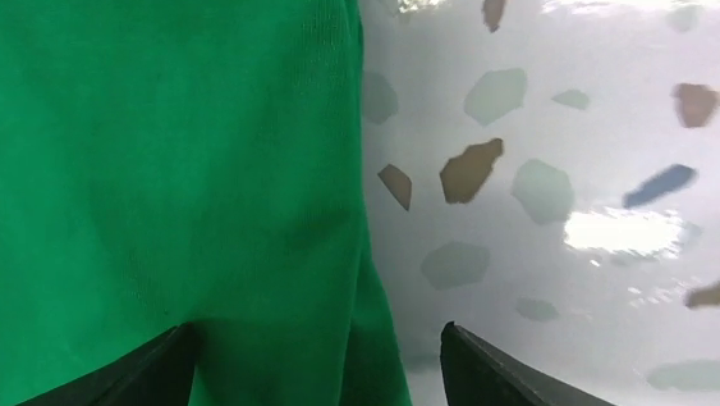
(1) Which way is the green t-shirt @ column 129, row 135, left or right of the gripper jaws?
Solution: Left
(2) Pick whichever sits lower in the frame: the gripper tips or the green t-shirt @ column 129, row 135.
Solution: The gripper tips
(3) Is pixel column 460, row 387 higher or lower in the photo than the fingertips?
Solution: Lower
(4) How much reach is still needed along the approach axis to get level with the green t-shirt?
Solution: 0.032 m
